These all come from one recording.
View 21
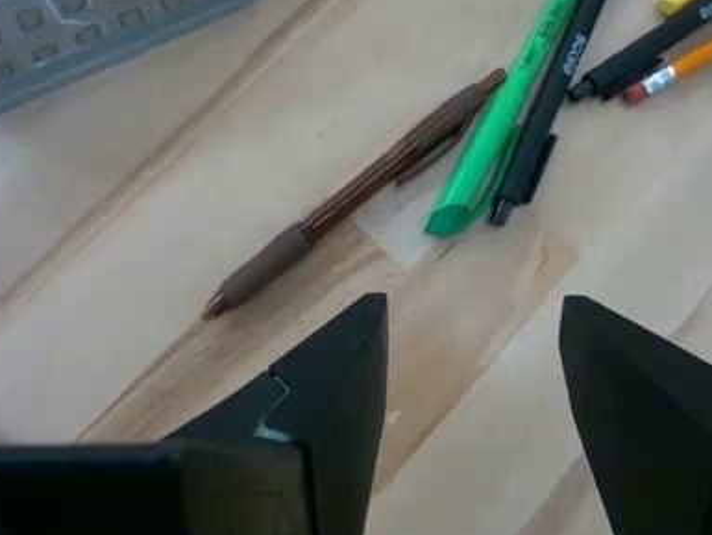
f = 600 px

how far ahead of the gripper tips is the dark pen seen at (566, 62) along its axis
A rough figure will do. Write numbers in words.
Fifteen centimetres.
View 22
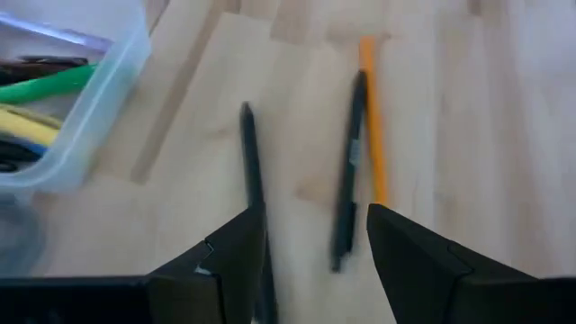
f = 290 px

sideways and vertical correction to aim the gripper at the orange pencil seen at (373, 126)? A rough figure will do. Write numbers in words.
Five centimetres to the right, one centimetre up.
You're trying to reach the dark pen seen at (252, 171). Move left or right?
Left.
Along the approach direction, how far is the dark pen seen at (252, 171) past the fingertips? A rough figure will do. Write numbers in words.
Seven centimetres.
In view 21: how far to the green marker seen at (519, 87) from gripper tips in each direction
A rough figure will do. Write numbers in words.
Three centimetres to the right, two centimetres up, fourteen centimetres forward.
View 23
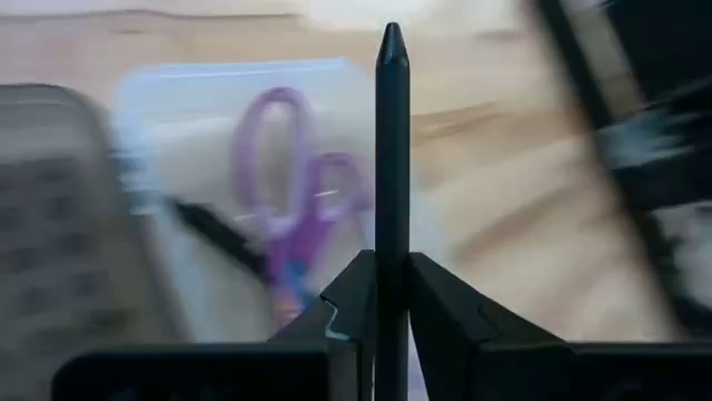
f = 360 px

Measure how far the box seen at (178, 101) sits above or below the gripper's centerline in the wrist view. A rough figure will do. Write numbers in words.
Four centimetres up.
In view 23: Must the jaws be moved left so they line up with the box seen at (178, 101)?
Yep.
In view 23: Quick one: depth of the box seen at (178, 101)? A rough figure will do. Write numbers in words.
Nineteen centimetres.
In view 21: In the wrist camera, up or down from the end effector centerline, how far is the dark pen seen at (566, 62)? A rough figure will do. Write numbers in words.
Three centimetres up.
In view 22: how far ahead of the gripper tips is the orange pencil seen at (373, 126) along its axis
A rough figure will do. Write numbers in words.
Eleven centimetres.
